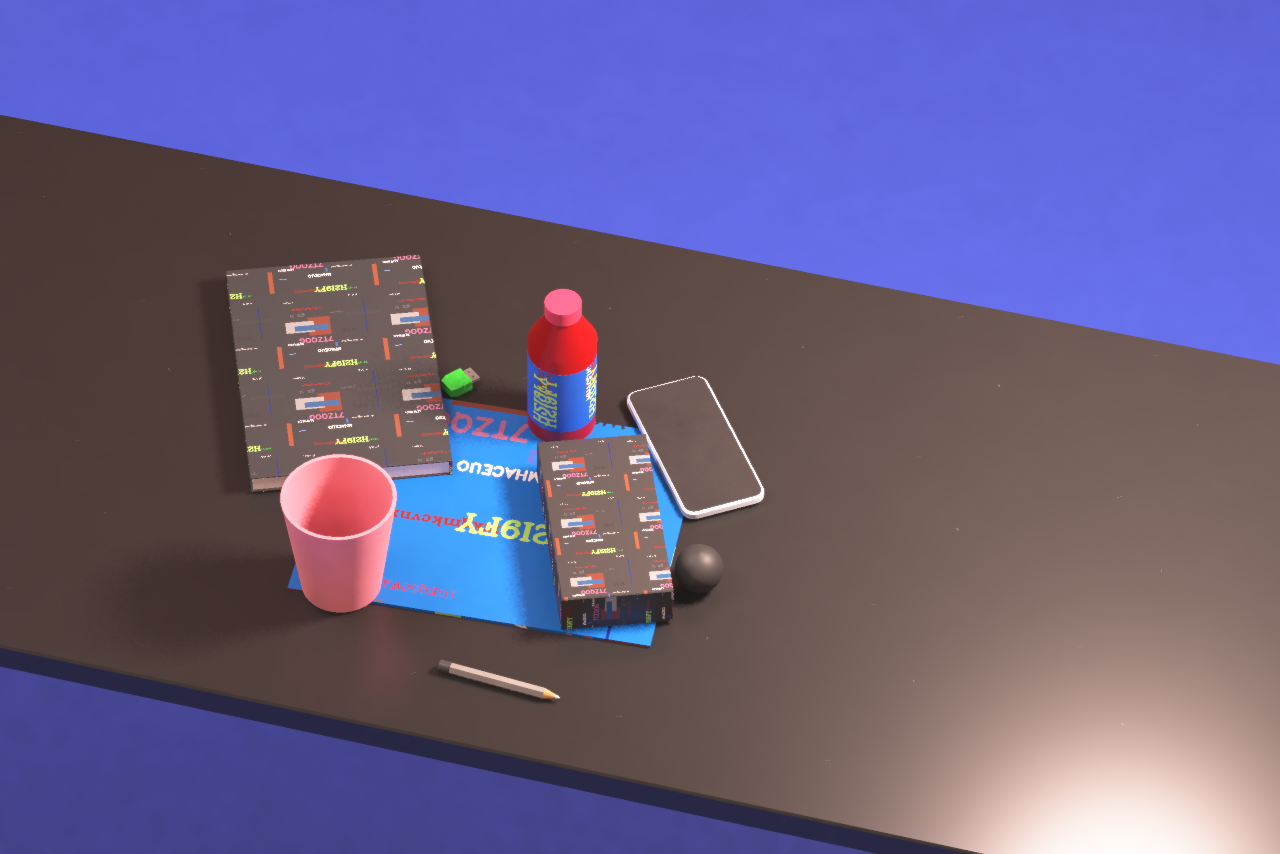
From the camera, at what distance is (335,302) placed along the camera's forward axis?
4223mm

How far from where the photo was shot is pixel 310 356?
4179mm

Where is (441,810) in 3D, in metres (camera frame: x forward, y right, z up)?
(4.759, -0.188, -0.364)

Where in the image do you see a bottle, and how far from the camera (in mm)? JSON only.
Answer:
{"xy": [562, 371], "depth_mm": 4076}

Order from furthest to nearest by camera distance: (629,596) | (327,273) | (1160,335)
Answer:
(1160,335), (327,273), (629,596)

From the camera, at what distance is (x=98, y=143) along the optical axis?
14.367ft

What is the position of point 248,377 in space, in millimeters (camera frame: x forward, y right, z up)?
(4161, -325, 41)

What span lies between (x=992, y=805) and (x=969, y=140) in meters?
1.639

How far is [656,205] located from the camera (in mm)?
5332

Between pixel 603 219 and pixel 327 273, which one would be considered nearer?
pixel 327 273

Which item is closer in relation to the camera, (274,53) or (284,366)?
(284,366)

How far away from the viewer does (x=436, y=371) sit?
417.1cm

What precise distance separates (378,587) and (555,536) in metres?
0.147

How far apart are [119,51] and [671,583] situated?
1.694 meters

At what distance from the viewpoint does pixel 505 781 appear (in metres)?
4.785

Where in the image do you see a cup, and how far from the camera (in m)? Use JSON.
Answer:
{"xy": [339, 529], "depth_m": 4.031}

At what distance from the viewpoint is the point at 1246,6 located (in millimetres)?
5570

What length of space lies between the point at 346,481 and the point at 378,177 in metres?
1.388

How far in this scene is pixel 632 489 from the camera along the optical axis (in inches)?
159.68
